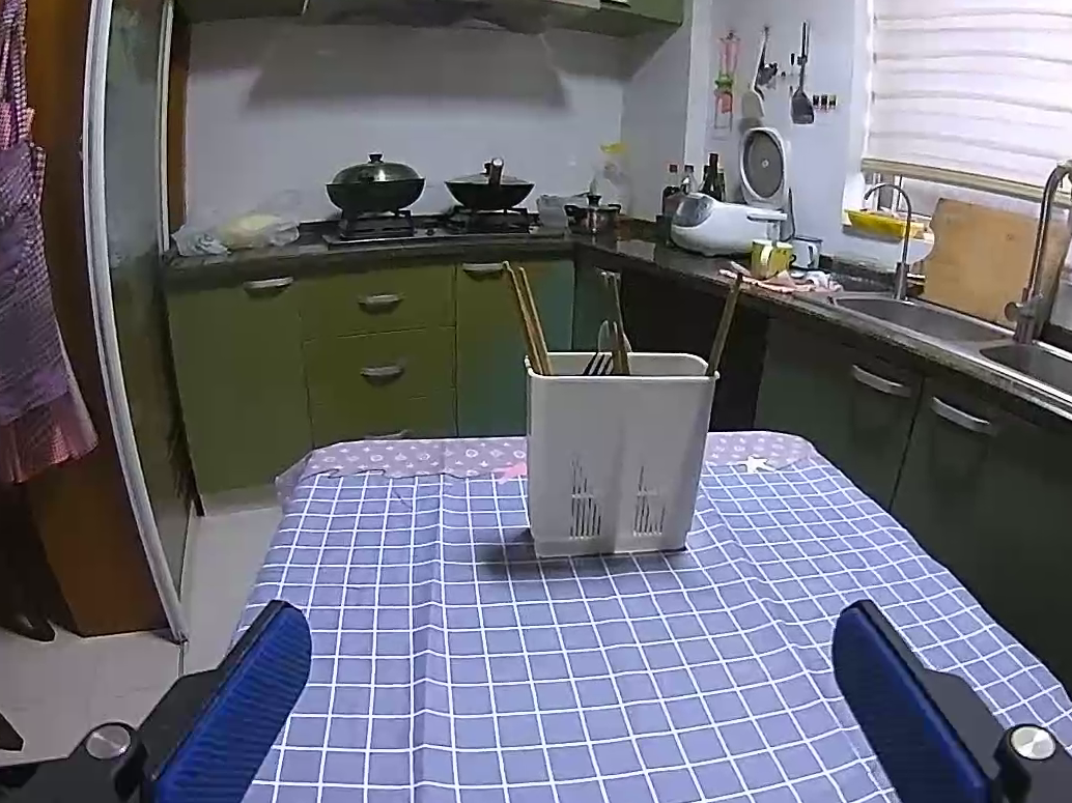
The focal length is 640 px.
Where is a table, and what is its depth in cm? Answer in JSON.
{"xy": [576, 790], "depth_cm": 31.1}
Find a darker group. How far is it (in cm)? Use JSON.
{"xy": [613, 339], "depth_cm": 50.5}
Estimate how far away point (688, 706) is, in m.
0.372
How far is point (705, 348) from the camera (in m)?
1.482
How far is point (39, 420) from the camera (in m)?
0.963
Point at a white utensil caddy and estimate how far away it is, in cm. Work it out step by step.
Location: (620, 458)
Edges: (527, 453), (702, 455)
Size in pixels = sqrt((702 - 527)^2 + (455 - 453)^2) = 175 px
Actual size ≈ 13.9 cm
Depth = focal length * actual size / size in pixels = 640 * 13.9 / 175 = 50.8 cm
